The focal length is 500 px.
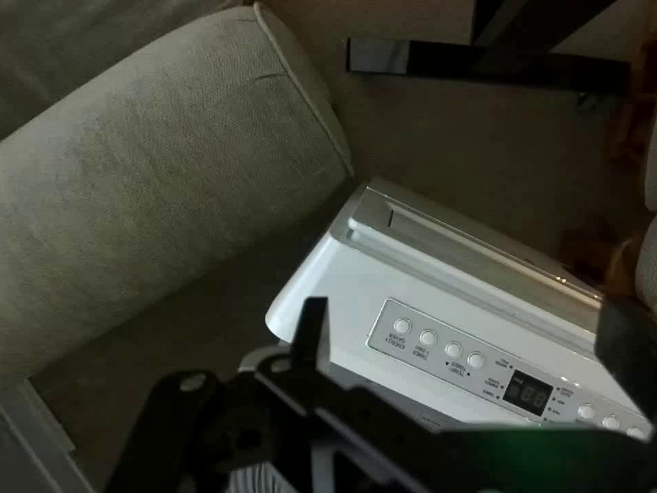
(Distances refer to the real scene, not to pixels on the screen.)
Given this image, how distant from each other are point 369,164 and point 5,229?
72.9 centimetres

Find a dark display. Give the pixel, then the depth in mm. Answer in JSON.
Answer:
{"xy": [527, 392], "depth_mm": 440}

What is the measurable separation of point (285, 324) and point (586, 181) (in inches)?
38.29

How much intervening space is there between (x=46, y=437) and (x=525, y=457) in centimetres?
158.4

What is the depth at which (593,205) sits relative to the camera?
114.8 centimetres

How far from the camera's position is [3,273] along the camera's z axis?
2.582 ft

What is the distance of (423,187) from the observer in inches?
47.16

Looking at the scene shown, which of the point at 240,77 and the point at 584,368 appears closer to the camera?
the point at 584,368

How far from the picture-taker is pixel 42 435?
1391 millimetres

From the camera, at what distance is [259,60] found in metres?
0.729

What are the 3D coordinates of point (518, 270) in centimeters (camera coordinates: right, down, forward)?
(21.7, 2.8, 55.7)

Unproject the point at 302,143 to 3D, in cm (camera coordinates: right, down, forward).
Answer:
(-3.8, -15.2, 74.5)

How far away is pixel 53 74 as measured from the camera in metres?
1.199

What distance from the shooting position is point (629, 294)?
0.834 m

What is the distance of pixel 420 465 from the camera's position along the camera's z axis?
75 millimetres

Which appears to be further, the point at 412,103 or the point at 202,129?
the point at 412,103

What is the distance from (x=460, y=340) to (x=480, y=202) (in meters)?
0.810

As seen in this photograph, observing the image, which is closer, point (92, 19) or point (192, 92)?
point (192, 92)
